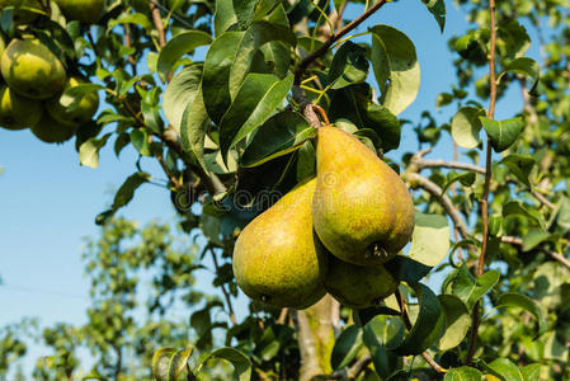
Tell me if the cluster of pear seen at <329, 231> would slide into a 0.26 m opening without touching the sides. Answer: Yes
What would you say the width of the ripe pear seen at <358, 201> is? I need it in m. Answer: Close to 0.062 m.
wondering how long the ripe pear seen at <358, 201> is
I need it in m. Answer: That's around 0.093 m.
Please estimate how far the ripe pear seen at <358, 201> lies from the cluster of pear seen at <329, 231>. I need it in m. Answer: Close to 0.028 m.
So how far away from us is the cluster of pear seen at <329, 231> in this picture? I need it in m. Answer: Maybe 0.518 m.
